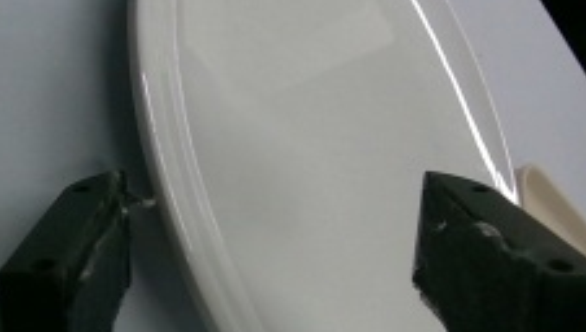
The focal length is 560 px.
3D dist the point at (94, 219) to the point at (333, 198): 11.7 cm
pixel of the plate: (304, 123)
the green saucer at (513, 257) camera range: not in the image
